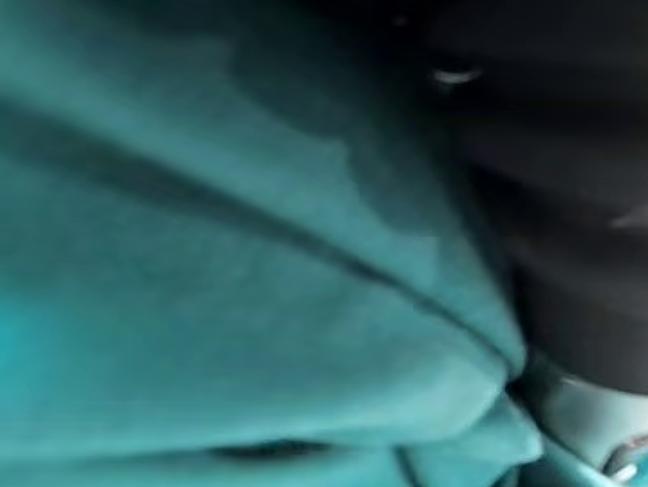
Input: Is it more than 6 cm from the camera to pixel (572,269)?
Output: Yes
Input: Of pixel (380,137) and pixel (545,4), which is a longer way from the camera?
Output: pixel (380,137)
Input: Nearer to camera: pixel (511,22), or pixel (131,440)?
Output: pixel (511,22)
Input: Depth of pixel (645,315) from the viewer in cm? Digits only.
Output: 8.1
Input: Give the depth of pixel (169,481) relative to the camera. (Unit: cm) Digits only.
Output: 8.0
